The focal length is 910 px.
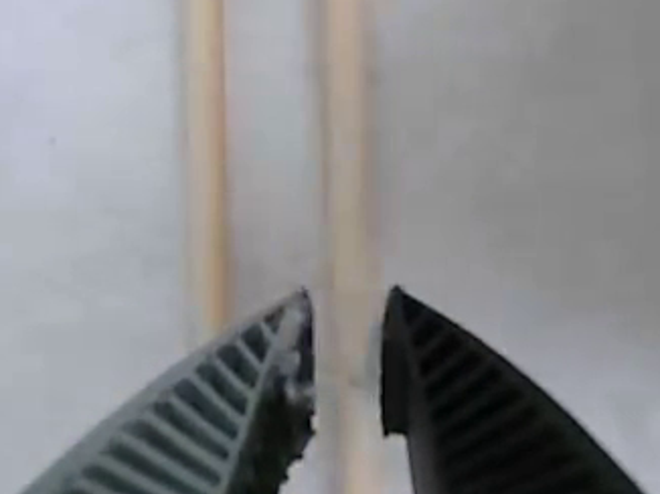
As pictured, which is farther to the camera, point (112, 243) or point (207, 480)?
point (112, 243)

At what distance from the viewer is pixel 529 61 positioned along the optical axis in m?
0.137

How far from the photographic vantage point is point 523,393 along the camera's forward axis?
0.353 ft

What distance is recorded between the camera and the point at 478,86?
0.454ft

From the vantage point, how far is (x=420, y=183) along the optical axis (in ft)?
0.469

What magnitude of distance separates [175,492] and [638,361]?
8.3cm

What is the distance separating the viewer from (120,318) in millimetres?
152

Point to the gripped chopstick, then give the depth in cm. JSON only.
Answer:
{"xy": [339, 39], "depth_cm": 13.9}

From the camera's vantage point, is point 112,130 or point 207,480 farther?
point 112,130

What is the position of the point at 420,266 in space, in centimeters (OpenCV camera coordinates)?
(1.4, 0.3, 14.6)

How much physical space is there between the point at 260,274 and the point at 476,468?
0.061m

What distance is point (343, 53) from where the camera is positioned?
0.139m

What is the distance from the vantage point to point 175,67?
0.465 ft

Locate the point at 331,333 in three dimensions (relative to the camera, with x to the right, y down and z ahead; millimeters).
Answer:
(0, 14, 150)

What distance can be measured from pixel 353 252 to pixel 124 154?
0.039 m

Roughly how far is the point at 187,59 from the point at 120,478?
6.9 centimetres

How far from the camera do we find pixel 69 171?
0.482 feet
